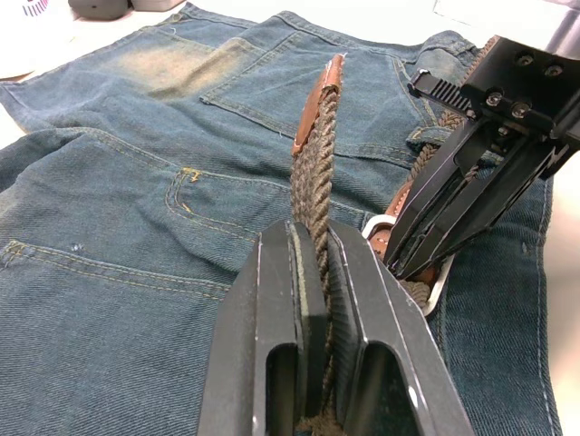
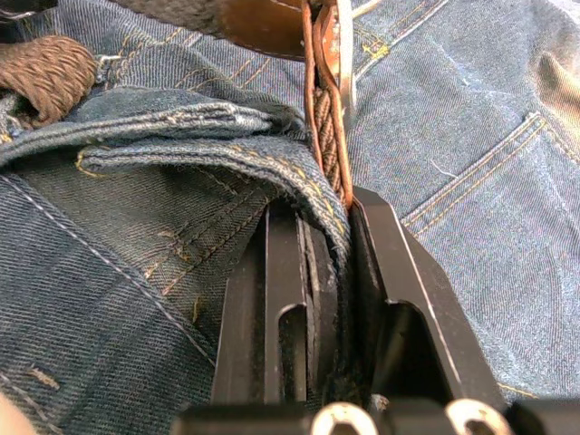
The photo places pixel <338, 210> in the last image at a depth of seven centimetres.
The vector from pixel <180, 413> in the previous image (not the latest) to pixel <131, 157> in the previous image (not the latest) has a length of nineteen centimetres.
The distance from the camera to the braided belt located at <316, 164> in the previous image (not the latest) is nine centimetres.
